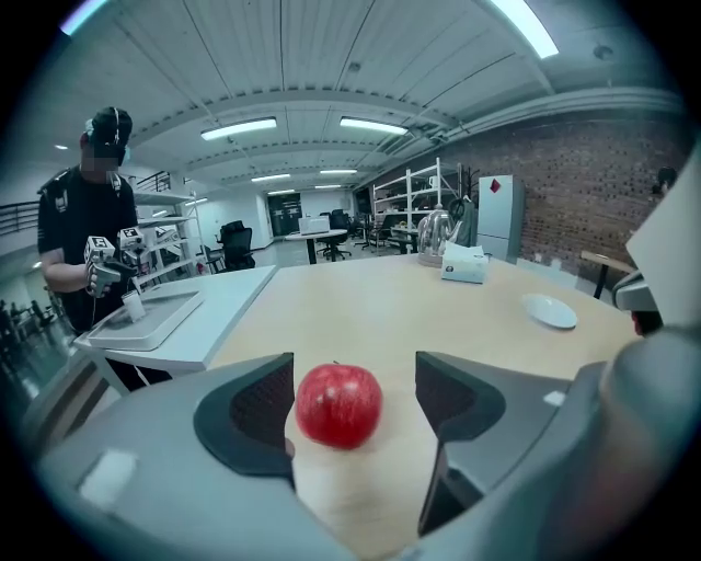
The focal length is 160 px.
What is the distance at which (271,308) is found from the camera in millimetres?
381

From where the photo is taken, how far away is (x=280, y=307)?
0.384 meters

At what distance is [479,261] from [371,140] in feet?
14.660

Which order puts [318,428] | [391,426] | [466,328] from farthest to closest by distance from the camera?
[466,328]
[391,426]
[318,428]

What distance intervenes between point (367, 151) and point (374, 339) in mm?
4874

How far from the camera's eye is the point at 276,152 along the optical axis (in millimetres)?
3135

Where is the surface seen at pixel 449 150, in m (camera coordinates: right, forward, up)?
(2.017, 2.697, 2.652)

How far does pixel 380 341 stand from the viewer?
0.263 meters

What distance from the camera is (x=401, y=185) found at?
13.959ft

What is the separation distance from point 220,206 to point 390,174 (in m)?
5.706

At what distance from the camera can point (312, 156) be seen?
3.857 m

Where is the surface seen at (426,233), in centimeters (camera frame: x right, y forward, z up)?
(28.0, 59.7, 16.3)

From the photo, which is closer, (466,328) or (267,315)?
(466,328)

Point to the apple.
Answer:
[338, 405]

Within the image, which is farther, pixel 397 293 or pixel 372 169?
pixel 372 169

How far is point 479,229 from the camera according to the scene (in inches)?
82.60

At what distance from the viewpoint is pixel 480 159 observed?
7.085 feet

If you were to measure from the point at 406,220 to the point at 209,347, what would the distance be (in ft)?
15.814
